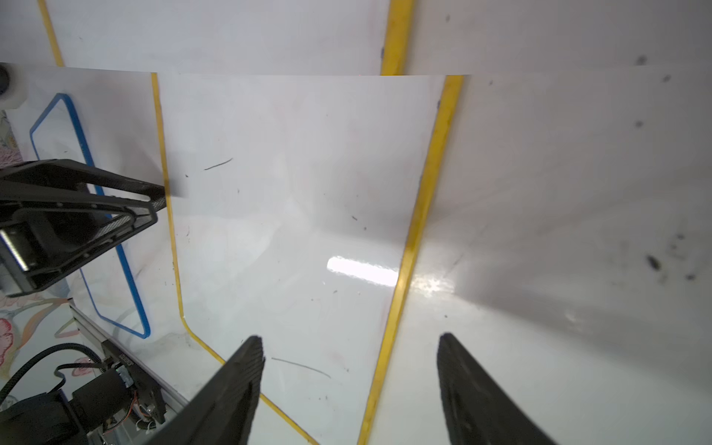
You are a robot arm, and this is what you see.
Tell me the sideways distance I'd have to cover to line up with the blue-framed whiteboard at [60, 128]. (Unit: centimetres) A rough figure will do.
29 centimetres left or so.
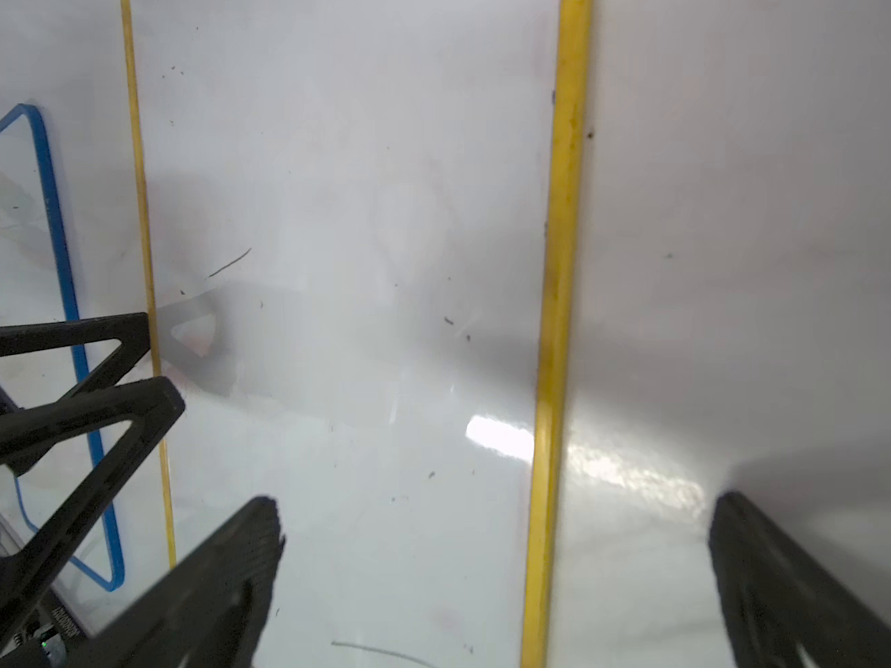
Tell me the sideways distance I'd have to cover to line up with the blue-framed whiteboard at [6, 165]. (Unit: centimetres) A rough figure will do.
35 centimetres left or so.
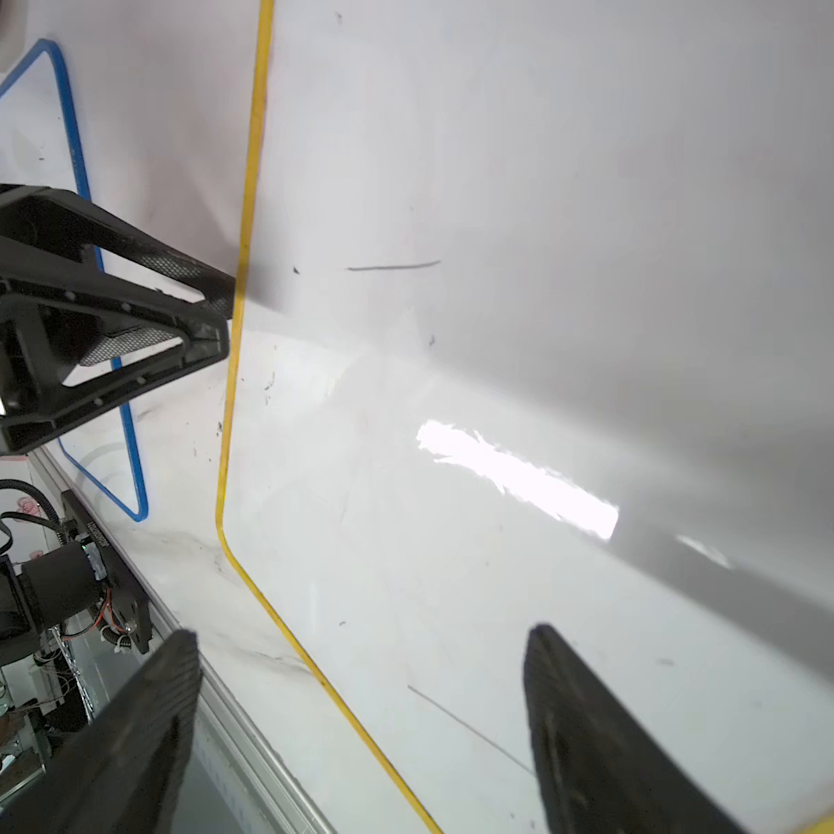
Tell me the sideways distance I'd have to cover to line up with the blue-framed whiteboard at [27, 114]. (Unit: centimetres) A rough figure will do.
22 centimetres left or so.
